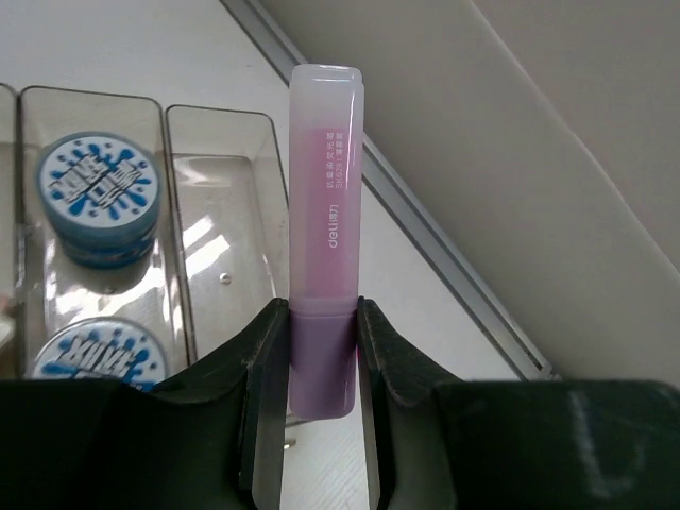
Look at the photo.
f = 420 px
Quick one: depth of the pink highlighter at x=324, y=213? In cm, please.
About 13 cm
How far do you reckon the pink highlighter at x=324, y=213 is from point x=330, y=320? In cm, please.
About 3 cm
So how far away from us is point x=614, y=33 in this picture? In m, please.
About 0.28 m
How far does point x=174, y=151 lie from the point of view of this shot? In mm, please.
About 331 mm
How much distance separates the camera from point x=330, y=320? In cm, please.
About 13 cm
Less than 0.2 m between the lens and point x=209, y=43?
Nope
